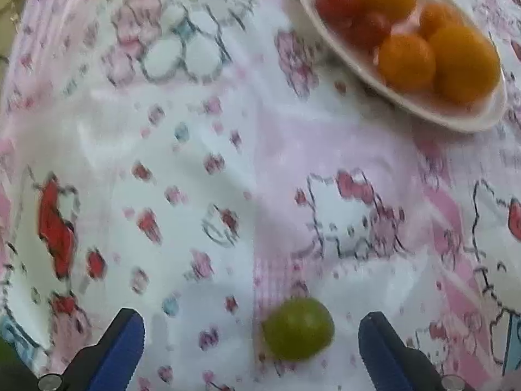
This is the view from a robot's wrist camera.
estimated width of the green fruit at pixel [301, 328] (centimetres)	3.1
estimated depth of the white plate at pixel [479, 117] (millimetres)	204
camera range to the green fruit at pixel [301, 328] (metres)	0.137
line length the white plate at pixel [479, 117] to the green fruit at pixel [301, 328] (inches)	8.3
